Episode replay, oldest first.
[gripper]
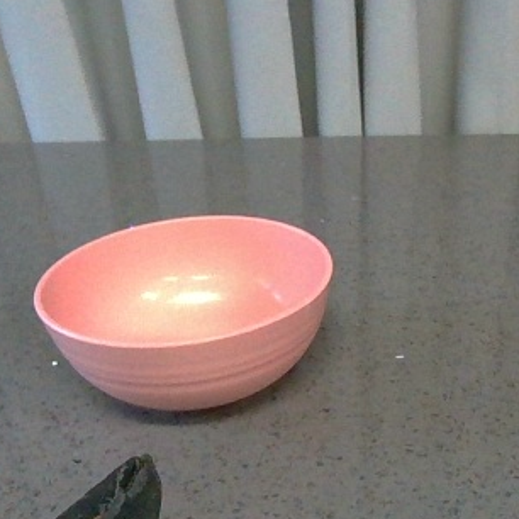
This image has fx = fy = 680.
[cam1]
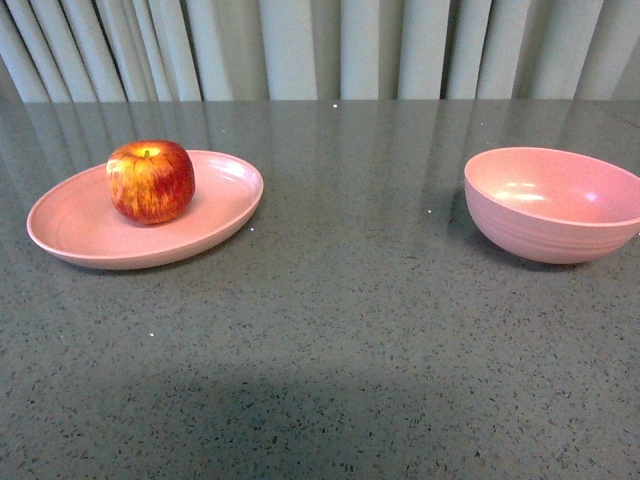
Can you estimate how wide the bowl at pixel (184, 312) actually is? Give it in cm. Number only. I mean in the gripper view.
11.8
